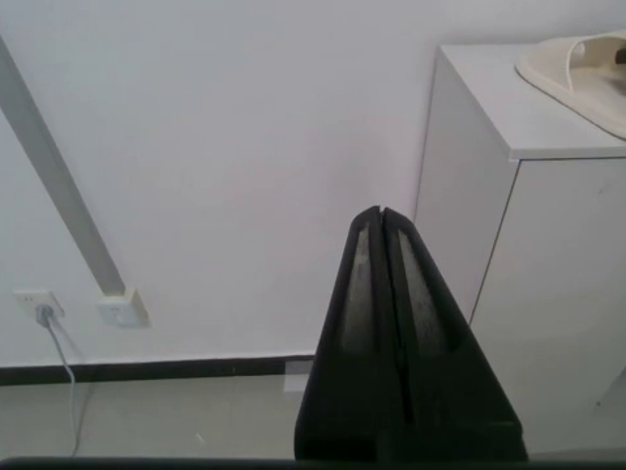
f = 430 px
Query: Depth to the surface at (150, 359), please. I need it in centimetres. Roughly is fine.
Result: 96 centimetres.
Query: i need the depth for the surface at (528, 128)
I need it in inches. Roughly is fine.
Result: 13 inches.
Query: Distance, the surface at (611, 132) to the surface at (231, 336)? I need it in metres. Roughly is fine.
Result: 0.77 metres.
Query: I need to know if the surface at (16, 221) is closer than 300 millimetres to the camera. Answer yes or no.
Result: No.
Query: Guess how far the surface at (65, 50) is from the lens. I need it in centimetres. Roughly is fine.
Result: 54 centimetres.
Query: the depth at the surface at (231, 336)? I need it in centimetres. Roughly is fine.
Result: 91 centimetres.
